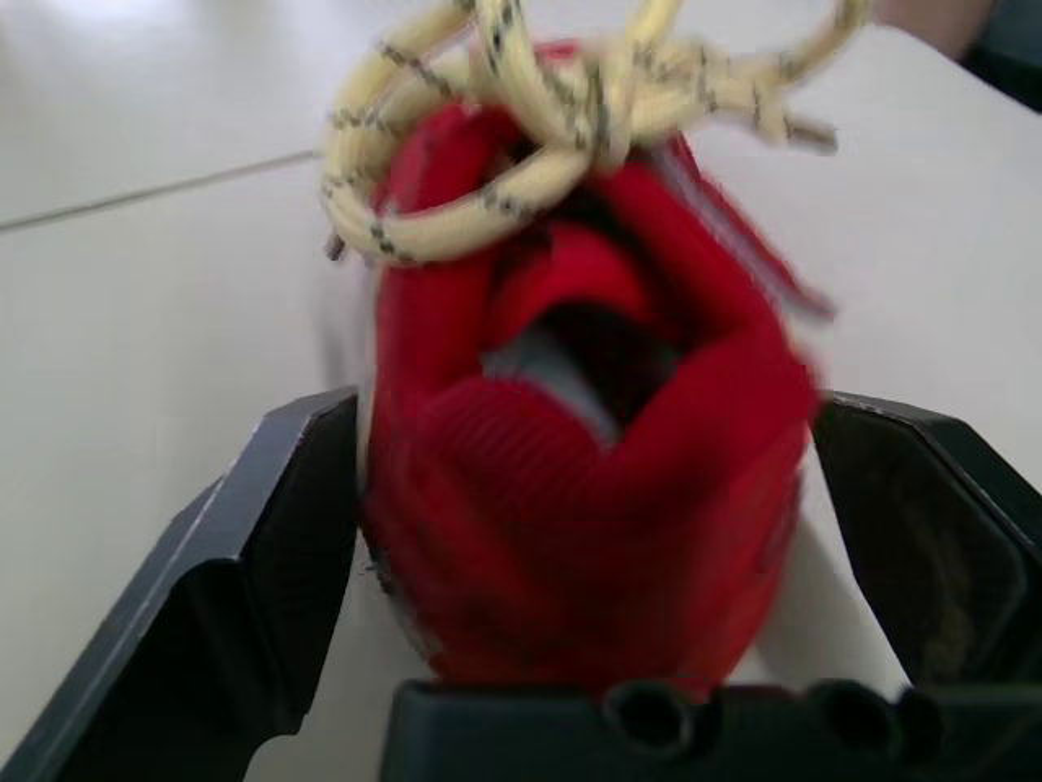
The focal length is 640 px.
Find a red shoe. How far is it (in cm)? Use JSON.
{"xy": [559, 496], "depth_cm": 6.4}
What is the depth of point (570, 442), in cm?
6.5
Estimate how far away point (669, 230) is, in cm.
7.6
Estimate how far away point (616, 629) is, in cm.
6.9
